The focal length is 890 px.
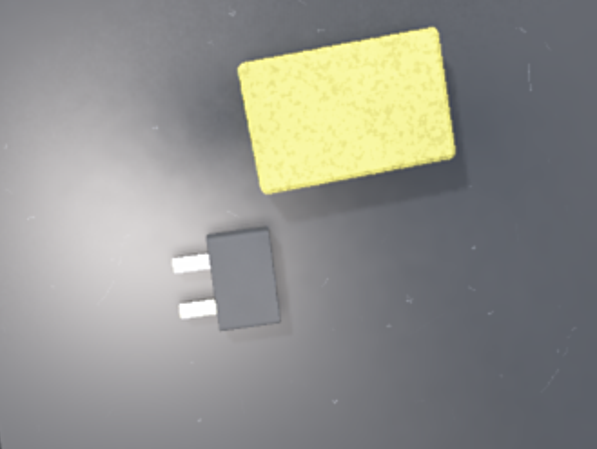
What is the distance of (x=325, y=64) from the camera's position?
0.39 metres

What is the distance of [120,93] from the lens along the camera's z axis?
408mm

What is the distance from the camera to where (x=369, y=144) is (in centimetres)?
39.6

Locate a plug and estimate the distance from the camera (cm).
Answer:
(236, 279), 41.2 cm

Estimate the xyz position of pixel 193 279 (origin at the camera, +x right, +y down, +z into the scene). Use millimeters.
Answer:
(-50, 26, 424)

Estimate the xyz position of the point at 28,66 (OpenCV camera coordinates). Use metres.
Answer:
(-0.121, -0.070, 0.403)

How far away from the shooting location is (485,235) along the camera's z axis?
0.43 m

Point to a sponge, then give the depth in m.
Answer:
(347,109), 0.393 m

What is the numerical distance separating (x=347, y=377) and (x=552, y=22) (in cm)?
19.4

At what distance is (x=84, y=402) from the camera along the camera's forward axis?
429 millimetres

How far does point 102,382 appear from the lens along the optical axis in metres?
0.43

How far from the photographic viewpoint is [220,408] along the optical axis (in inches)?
17.12

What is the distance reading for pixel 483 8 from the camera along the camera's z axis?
41.6cm
